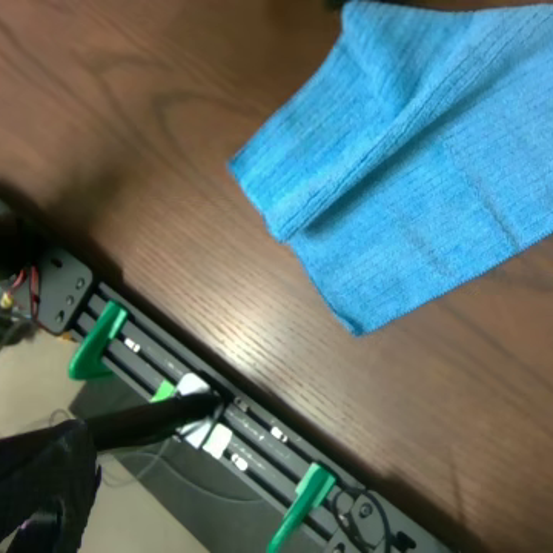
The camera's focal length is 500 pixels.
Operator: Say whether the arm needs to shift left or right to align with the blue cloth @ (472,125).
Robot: right
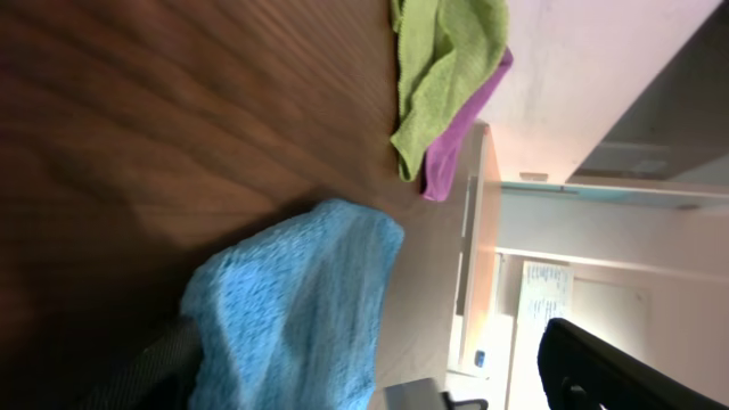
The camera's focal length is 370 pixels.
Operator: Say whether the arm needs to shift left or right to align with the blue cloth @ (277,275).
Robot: left
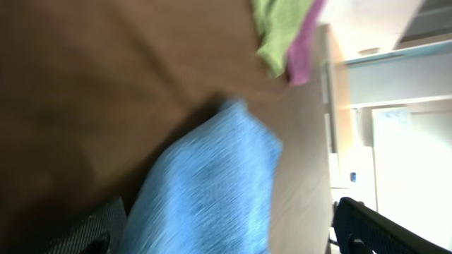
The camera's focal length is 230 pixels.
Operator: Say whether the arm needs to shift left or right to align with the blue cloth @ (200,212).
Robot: left
